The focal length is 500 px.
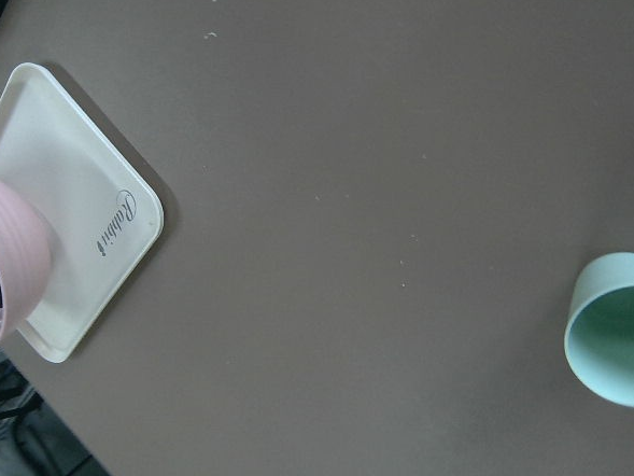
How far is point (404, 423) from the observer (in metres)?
0.455

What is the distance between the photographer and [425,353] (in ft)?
1.388

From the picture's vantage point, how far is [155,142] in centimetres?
46.3

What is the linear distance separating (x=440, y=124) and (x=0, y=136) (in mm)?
464

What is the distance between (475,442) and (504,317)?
12.5 centimetres

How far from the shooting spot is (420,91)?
0.357m

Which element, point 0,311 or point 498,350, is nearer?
point 498,350

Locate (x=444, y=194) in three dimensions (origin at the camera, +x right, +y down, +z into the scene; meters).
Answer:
(0.095, -0.032, 0.373)

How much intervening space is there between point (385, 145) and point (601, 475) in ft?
1.023

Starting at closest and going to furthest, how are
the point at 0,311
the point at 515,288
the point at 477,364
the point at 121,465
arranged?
the point at 515,288 < the point at 477,364 < the point at 0,311 < the point at 121,465

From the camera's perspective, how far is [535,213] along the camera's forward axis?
1.157 ft

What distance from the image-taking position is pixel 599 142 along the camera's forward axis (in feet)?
1.060

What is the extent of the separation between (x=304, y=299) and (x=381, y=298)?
7.4 cm

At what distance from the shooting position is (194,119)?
0.438 m

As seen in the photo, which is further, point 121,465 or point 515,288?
point 121,465

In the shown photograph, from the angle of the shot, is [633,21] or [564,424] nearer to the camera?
[633,21]

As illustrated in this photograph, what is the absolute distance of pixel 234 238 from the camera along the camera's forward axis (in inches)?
18.24

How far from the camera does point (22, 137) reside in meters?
0.523

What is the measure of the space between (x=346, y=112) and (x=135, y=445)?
1.655ft

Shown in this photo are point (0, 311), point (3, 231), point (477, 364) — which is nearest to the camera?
point (477, 364)

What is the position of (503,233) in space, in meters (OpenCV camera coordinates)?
(0.136, -0.004, 0.366)

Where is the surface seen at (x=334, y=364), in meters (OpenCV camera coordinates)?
(0.016, 0.117, 0.465)
